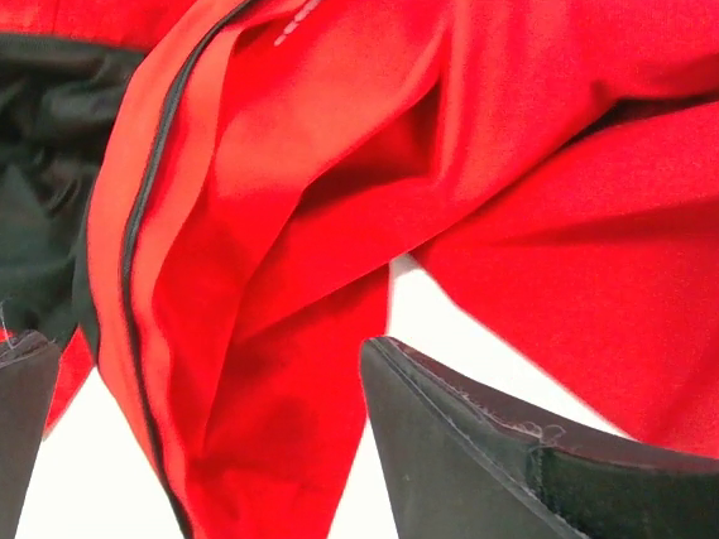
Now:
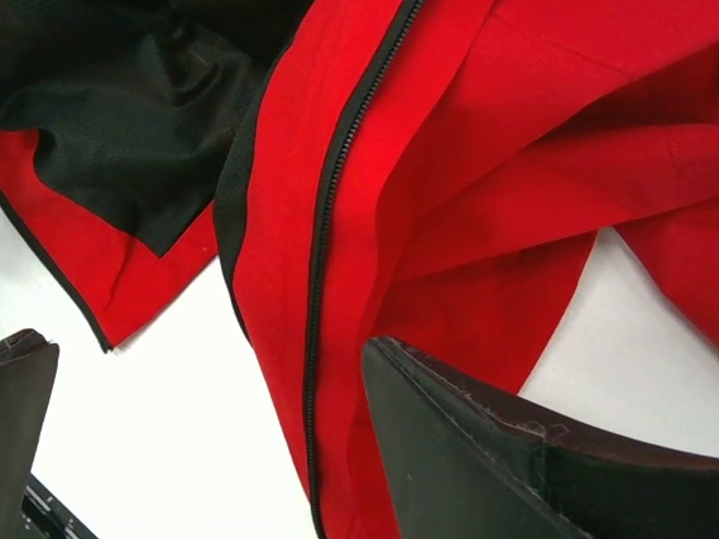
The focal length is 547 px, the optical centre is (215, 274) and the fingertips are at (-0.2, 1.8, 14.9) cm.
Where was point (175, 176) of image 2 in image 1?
[56, 281]
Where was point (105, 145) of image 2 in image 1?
out of view
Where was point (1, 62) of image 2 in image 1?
out of view
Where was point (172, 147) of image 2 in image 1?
[49, 256]
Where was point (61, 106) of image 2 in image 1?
out of view
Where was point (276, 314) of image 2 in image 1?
[130, 395]
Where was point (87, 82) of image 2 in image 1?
out of view
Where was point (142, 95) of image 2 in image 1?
[16, 216]
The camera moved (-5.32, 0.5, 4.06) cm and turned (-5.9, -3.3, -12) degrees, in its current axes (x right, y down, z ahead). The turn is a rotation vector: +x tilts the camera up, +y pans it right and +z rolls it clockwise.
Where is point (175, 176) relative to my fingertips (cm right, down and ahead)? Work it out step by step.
Same point in image 1: (56, 281)
Lens distortion: small
Corrected for the turn = (56, 281) rotated by (5.9, 3.3, 12) degrees = (96, 195)
Parallax in x = 96 − 175 = -79 px
Pixels from centre = 96 − 215 = -119 px
Depth = (focal length × move right − pixels from centre × move ahead) / parallax = (547 × (-5.32) − (-119) × 4.06) / (-79) = (-2910.04 − (-483.14)) / (-79) = -2426.9 / (-79) = 30.7 cm
Right of the camera = (x − centre x) × depth / focal length = (175 − 215) × 30.7 / 547 = -2.2 cm
Down from the camera = (y − centre y) × depth / focal length = (176 − 274) × 30.7 / 547 = -5.5 cm
Offset = (right, down, depth) − fingertips = (-2.2, -5.5, 30.7) − (-0.2, 1.8, 14.9) = (-2.0, -7.3, 15.8) cm
Between the fingers? no
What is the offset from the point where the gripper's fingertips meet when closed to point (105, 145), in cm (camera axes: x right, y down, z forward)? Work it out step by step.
Same point in image 1: out of view, so can't triangulate
Estimated depth ≈ 31.0 cm
Right of the camera = (x − centre x) × depth / focal length = (105 − 215) × 31.0 / 547 = -6.2 cm
Down from the camera = (y − centre y) × depth / focal length = (145 − 274) × 31.0 / 547 = -7.3 cm
Offset = (right, down, depth) − fingertips = (-6.2, -7.3, 31.0) − (-0.2, 1.8, 14.9) = (-6.0, -9.1, 16.1) cm
Between the fingers? no
